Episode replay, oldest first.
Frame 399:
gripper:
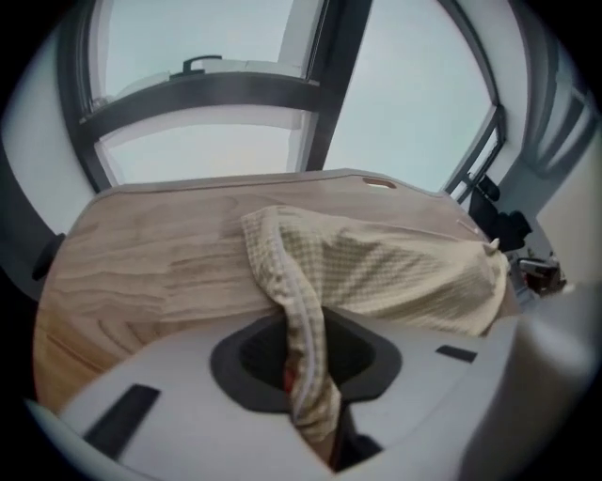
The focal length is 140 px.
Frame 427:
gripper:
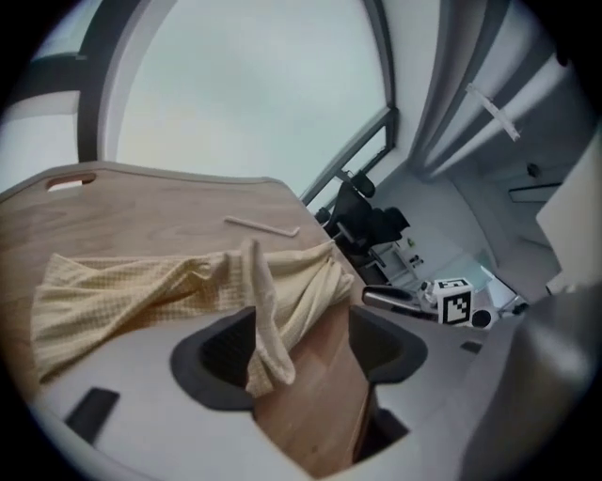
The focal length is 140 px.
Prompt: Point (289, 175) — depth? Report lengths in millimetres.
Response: Roughly 1154 millimeters

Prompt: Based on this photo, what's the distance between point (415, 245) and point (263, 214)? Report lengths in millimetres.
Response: Roughly 3301 millimeters

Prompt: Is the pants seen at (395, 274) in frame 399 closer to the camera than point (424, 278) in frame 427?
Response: Yes

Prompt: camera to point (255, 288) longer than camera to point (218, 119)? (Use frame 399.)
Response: No

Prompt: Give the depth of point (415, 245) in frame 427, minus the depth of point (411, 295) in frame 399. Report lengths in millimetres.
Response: 2400 millimeters

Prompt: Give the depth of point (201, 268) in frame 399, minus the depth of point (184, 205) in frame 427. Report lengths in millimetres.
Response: -115 millimeters

